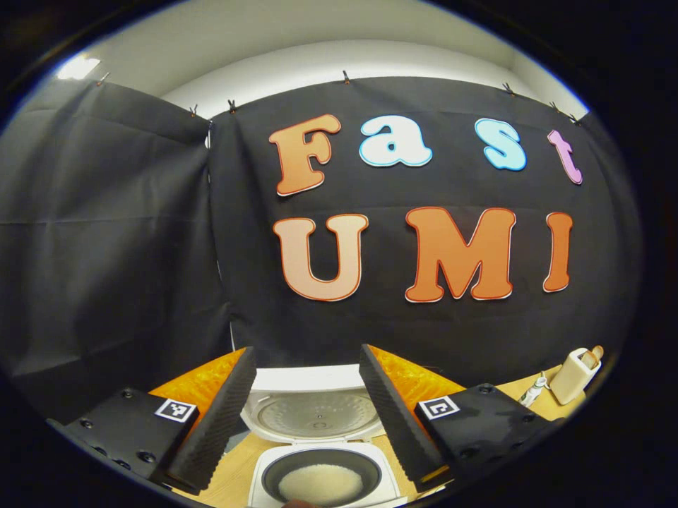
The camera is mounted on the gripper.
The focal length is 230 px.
the spot at 379,303 depth value ... 68cm.
the spot at 278,116 depth value ... 75cm.
the spot at 224,130 distance to camera ... 79cm.
lens-to-spot at 306,398 distance ... 23cm.
the spot at 282,94 camera depth ... 74cm.
the spot at 477,306 depth ... 59cm.
the spot at 304,101 range from camera ... 72cm.
the spot at 224,130 to the spot at 304,101 straight line ... 40cm.
